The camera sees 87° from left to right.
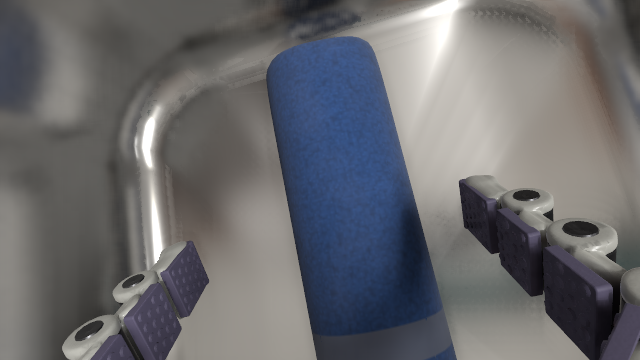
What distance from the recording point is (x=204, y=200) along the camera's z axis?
0.301 meters

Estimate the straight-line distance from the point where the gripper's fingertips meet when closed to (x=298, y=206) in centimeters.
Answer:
5.7

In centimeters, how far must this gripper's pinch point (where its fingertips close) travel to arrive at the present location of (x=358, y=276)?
4.7

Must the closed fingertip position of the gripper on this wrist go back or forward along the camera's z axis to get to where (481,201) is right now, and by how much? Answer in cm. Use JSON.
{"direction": "back", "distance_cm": 2.8}

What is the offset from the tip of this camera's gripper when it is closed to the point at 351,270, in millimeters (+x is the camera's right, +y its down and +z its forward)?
(14, 26, 34)

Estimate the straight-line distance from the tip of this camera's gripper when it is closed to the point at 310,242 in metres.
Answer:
0.049

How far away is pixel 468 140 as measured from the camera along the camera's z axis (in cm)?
25.6

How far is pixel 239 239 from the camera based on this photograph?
28.8 cm

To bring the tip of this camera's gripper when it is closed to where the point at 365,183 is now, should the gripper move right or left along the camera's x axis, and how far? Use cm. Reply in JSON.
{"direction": "right", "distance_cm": 2.3}

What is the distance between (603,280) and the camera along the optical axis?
0.239 feet

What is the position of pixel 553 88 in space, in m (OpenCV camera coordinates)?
(0.171, -0.067, 0.247)

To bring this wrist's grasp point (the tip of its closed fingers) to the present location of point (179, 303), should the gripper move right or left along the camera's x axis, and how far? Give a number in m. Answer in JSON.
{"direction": "left", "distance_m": 0.058}

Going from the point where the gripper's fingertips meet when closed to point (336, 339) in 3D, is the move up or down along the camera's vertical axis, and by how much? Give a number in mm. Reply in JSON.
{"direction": "down", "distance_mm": 63}

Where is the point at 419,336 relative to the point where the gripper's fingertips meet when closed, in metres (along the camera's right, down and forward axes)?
(0.049, 0.058, 0.028)

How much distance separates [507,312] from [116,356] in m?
0.237

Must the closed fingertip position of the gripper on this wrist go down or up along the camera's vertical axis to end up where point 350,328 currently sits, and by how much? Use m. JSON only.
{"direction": "down", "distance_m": 0.055}

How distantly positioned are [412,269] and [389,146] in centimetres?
7.2

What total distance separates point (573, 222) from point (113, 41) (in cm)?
31.0

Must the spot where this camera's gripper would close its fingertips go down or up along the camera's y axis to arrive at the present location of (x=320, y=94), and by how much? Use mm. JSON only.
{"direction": "up", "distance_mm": 74}

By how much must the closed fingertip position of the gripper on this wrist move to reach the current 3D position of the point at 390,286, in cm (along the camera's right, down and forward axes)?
(3.4, 3.3, 3.1)
